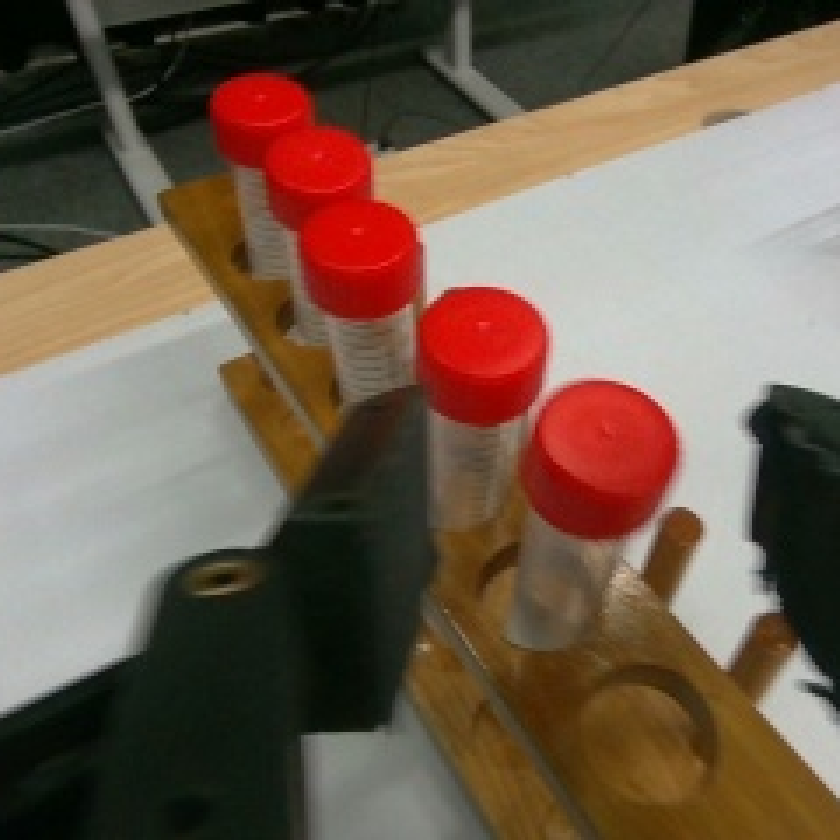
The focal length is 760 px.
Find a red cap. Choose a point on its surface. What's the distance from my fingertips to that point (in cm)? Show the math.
Where the fingertips would meet: pixel (589, 471), depth: about 11.4 cm
Red cap: pixel (603, 446), depth: about 8.6 cm
Forward = object depth - fingertip depth = 8.6 - 11.4 = -2.8 cm
Right of the fingertips: about -0.1 cm
Down from the fingertips: about -0.5 cm
Straight-line distance = sqrt(forward^2 + right^2 + down^2) = sqrt((-2.8)^2 + (-0.1)^2 + (-0.5)^2) = 2.8 cm
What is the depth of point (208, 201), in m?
0.215
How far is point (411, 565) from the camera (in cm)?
9.0
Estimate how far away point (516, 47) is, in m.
1.943
